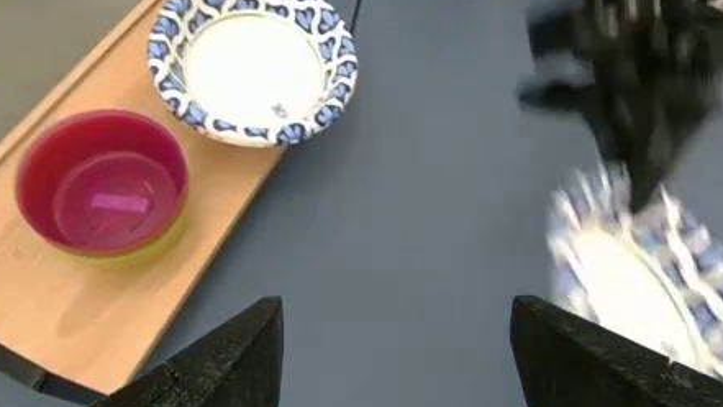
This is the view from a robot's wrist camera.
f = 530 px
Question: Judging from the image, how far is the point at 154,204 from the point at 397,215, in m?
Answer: Best guess: 0.241 meters.

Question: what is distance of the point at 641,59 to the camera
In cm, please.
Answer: About 32.6 centimeters.

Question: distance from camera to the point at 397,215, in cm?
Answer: It's roughly 55.1 centimeters from the lens.

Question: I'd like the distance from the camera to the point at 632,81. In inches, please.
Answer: The depth is 13.2 inches.

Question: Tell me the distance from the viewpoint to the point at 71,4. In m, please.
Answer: The camera is 1.539 meters from the point at 71,4.

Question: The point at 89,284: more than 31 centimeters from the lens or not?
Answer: Yes

